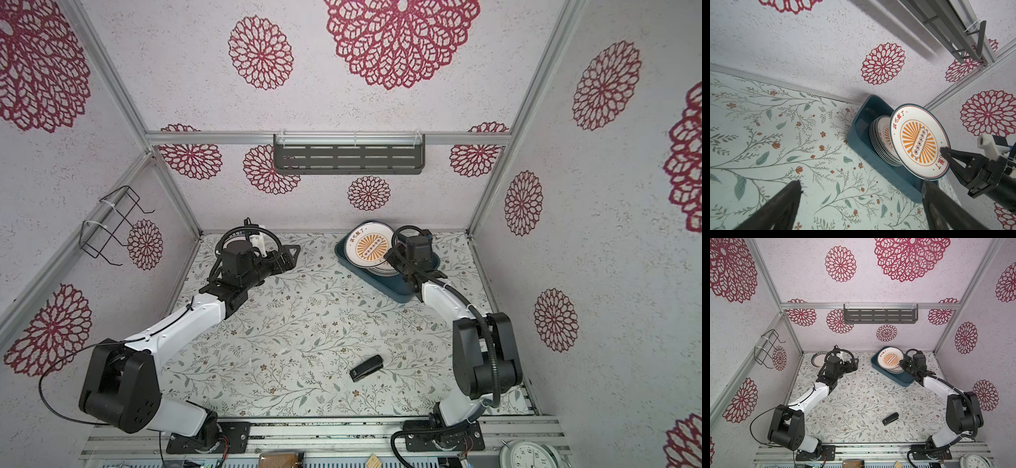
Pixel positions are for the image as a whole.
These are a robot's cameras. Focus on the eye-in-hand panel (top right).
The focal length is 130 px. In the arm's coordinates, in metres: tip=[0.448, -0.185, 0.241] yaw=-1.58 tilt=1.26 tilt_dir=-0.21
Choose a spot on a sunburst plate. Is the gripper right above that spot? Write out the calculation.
Sunburst plate: at (918, 141)
Going straight down, the gripper lands at: (792, 220)
Error right in the picture ≈ 0.224 m
Error up in the picture ≈ 0.145 m
Picture right, in the arm's axes = (cos(yaw), sin(yaw)) = (cos(-1.58), sin(-1.58)) = (-0.009, -1.000)
Picture up, in the arm's axes = (-sin(yaw), cos(yaw)) = (1.000, -0.009)
Move = error right * picture right + error up * picture up = 0.224 * (-0.009, -1.000) + 0.145 * (1.000, -0.009) = (0.143, -0.225) m
Goal = tip + move = (0.448, -0.185) + (0.143, -0.225) = (0.591, -0.410) m
Length of the move = sqrt(0.143^2 + (-0.225)^2) = 0.267 m
Lined up (within 0.02 m)? 0.267 >= 0.02, so no
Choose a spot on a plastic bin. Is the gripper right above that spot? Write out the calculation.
Plastic bin: at (860, 127)
Going straight down, the gripper lands at: (792, 220)
Error right in the picture ≈ 0.145 m
Error up in the picture ≈ 0.253 m
Picture right, in the arm's axes = (cos(yaw), sin(yaw)) = (cos(-1.58), sin(-1.58)) = (-0.009, -1.000)
Picture up, in the arm's axes = (-sin(yaw), cos(yaw)) = (1.000, -0.009)
Move = error right * picture right + error up * picture up = 0.145 * (-0.009, -1.000) + 0.253 * (1.000, -0.009) = (0.252, -0.147) m
Goal = tip + move = (0.448, -0.185) + (0.252, -0.147) = (0.700, -0.332) m
Length of the move = sqrt(0.252^2 + (-0.147)^2) = 0.292 m
Lined up (within 0.02 m)? 0.292 >= 0.02, so no
